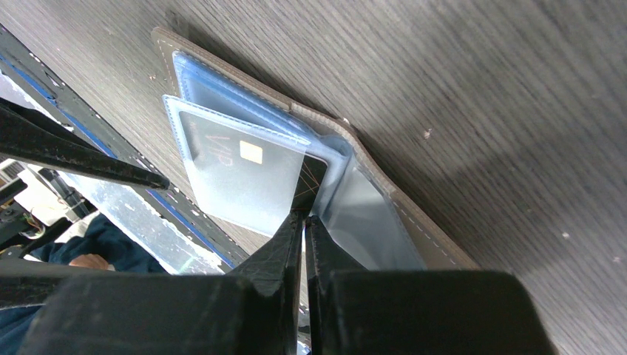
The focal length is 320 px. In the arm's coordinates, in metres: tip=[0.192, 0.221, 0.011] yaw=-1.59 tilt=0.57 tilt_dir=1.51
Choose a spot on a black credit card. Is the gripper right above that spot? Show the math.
Black credit card: pixel (311, 171)
Going straight down, the gripper lands at: (309, 211)
Error right in the image ≈ 0.008 m
Error up in the image ≈ 0.042 m
Image right, in the arm's axes = (cos(yaw), sin(yaw)) = (cos(-1.59), sin(-1.59)) = (-0.019, -1.000)
Image up, in the arm's axes = (-sin(yaw), cos(yaw)) = (1.000, -0.019)
Move = error right × image right + error up × image up = 0.008 × (-0.019, -1.000) + 0.042 × (1.000, -0.019) = (0.042, -0.009) m
Goal = tip + move = (0.192, 0.221) + (0.042, -0.009) = (0.234, 0.212) m
Distance to move = √(0.042² + (-0.009)²) = 0.043 m
Lined up (within 0.02 m)? 0.043 ≥ 0.02, so no
